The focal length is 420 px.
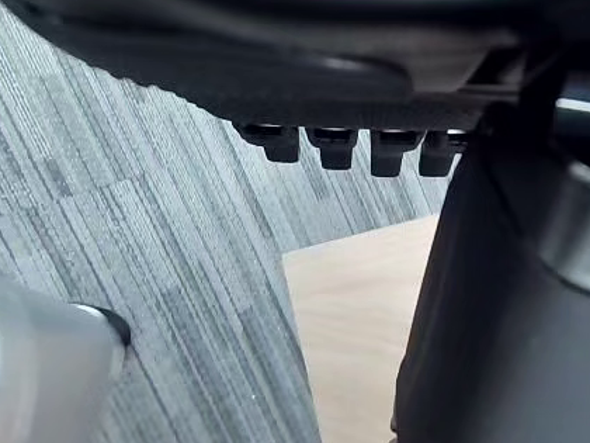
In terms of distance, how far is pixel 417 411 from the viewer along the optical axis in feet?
0.197

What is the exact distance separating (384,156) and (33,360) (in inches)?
7.17

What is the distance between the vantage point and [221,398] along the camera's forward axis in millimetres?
606

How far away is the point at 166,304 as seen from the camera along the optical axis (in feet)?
1.938

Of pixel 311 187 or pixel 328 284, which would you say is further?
pixel 311 187

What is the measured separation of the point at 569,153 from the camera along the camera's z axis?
4.0 cm

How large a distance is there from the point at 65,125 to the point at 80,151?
0.034 meters

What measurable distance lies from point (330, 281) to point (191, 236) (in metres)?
0.215

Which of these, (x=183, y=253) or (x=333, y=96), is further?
(x=183, y=253)

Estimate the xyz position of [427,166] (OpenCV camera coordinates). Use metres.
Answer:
(0.041, -0.017, 0.125)

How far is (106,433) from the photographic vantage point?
1.793 ft

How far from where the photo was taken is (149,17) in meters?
0.051

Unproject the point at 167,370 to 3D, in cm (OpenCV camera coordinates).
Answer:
(-15.7, 18.9, 58.2)

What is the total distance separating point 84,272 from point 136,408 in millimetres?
177

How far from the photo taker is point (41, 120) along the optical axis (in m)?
0.551

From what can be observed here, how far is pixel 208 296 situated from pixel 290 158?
19.88 inches

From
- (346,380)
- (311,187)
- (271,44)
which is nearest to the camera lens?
(271,44)

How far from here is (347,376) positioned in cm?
51.0

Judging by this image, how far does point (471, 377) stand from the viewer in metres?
0.048

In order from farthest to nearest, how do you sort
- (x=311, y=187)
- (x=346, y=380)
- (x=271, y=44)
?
1. (x=311, y=187)
2. (x=346, y=380)
3. (x=271, y=44)

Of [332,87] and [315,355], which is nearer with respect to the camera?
[332,87]

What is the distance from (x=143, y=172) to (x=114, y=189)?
0.134 ft

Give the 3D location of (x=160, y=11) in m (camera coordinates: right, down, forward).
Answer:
(-0.015, -0.023, 0.049)
